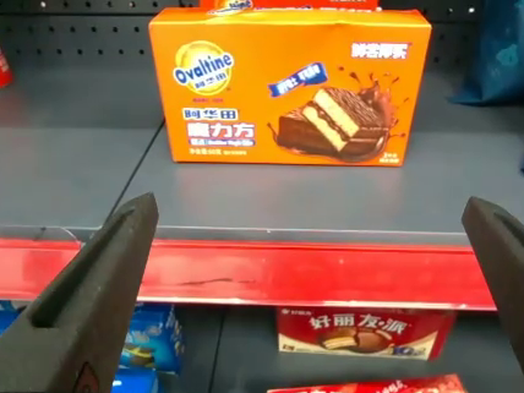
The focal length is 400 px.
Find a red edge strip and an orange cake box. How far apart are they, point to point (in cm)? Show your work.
Red edge strip: at (203, 271), depth ≈ 25.3 cm
Orange cake box: at (290, 81), depth ≈ 28.3 cm
Offset in the image plane ≈ 14.2 cm
Depth offset = 28.3 − 25.3 = 3.0 cm
Total distance = √(offset in the image plane² + depth offset²) = √(14.2² + 3.0²) = 14.5 cm
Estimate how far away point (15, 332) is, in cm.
7.3
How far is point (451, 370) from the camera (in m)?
0.627
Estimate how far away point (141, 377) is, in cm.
48.1
